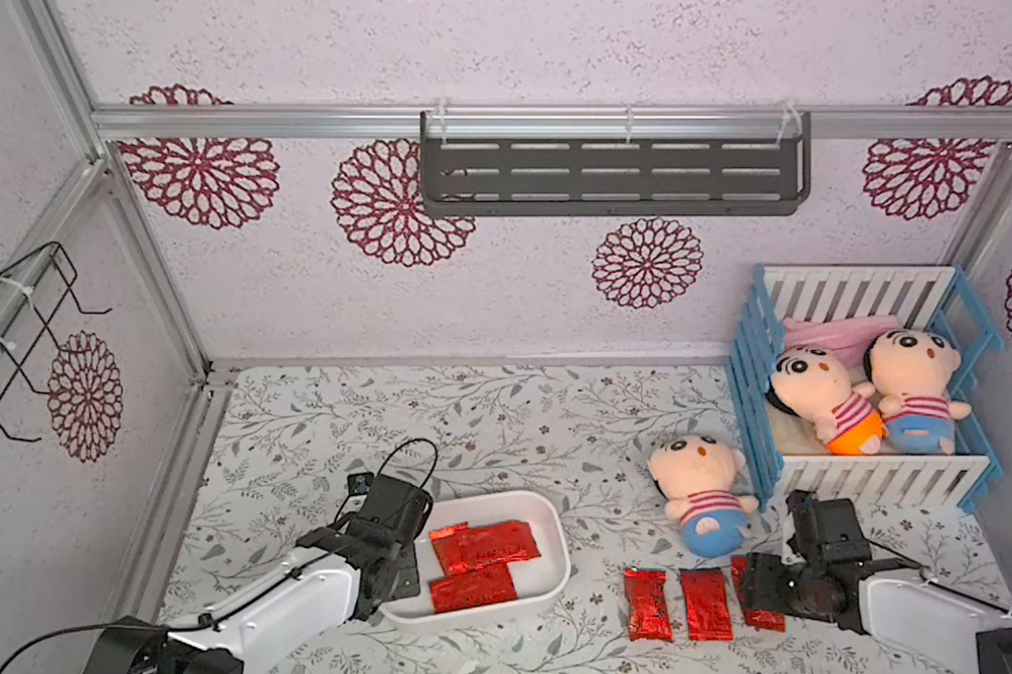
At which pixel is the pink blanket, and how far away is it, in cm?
(848, 340), 111.7 cm
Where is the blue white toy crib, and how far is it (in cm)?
(855, 385), 105.4 cm
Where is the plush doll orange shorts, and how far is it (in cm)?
(816, 386), 103.0 cm
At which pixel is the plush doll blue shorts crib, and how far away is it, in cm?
(911, 370), 102.0 cm
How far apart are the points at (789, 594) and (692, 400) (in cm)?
42.4
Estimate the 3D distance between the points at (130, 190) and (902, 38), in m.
1.009
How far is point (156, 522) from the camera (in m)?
1.086
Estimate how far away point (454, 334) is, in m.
1.245
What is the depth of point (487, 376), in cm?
123.1
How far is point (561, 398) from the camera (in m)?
1.193
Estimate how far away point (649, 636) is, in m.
0.928
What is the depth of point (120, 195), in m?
1.007
